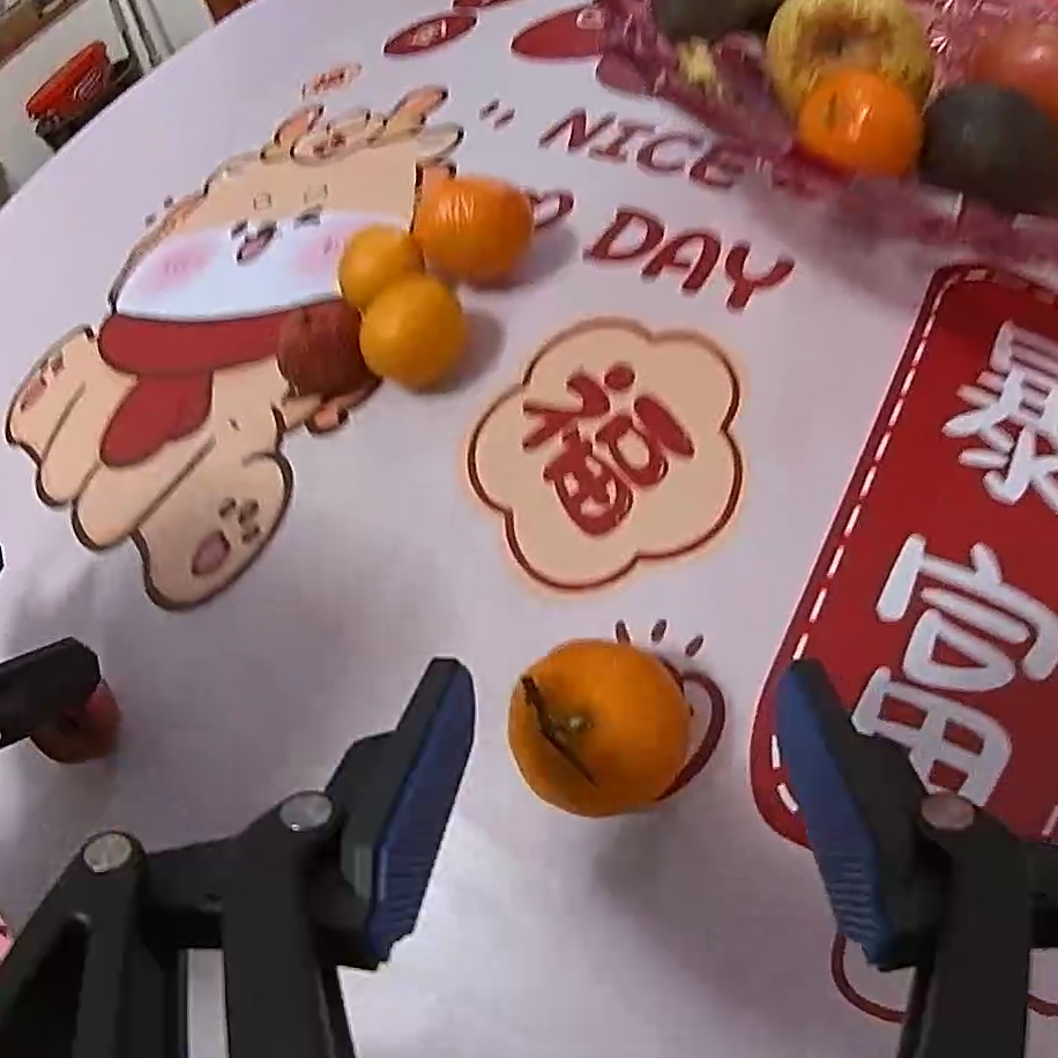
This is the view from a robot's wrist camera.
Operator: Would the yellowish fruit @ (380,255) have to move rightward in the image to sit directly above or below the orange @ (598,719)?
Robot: Yes.
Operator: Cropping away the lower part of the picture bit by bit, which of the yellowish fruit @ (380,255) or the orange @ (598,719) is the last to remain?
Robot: The yellowish fruit.
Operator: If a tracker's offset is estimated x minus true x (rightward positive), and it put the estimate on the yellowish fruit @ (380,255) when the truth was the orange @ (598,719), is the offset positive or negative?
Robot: Negative.
